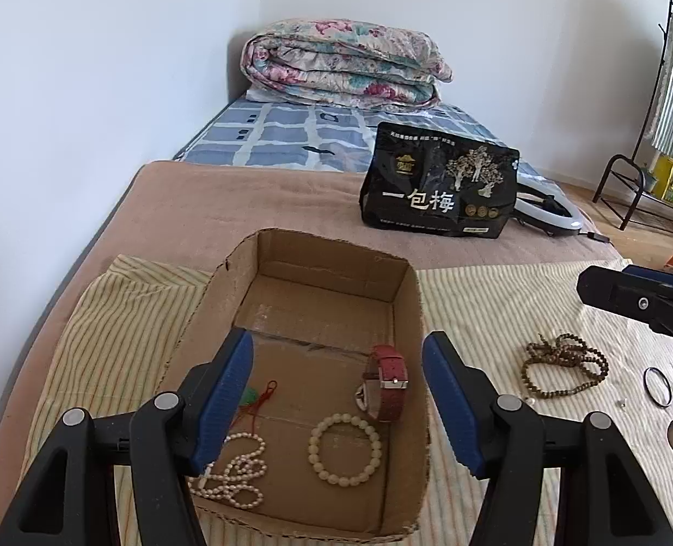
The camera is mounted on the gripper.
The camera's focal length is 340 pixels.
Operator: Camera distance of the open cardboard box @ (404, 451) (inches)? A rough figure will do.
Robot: Close to 8 inches.
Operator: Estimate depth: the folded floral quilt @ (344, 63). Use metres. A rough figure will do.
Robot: Its depth is about 0.98 metres.
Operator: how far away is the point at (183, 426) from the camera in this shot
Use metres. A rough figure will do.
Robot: 0.07 metres.
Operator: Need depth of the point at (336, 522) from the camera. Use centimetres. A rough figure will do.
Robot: 19 centimetres.
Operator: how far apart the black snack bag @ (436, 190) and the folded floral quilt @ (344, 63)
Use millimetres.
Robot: The distance is about 798 millimetres.
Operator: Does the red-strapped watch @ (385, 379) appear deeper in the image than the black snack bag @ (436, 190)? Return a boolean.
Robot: false
